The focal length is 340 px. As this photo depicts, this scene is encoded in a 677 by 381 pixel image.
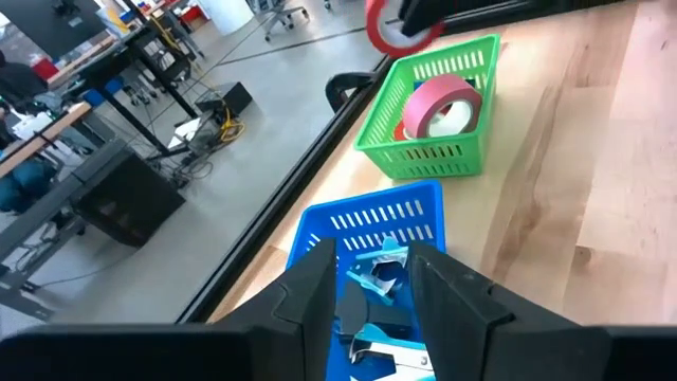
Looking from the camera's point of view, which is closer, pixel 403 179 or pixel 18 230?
pixel 403 179

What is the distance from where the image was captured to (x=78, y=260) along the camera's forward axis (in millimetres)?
2685

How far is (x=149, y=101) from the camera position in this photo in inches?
167.14

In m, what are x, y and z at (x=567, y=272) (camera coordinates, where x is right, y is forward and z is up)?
(0.142, 0.213, -0.049)

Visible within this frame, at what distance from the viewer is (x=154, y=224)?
2476 millimetres

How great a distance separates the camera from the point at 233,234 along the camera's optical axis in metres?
1.998

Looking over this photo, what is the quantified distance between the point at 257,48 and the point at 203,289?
452.4 centimetres

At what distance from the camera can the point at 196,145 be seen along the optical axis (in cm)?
307.4

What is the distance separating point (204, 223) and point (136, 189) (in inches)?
23.61

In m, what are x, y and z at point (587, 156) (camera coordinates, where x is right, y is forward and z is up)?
(0.189, 0.261, 0.029)

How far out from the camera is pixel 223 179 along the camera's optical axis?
2538 mm

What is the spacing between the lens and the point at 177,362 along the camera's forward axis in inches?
1.43

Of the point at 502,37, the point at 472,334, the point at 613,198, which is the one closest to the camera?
the point at 472,334

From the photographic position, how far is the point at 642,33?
320mm

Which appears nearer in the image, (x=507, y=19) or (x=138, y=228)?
(x=507, y=19)

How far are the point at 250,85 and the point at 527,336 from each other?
12.731 ft

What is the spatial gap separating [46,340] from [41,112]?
330.3 cm
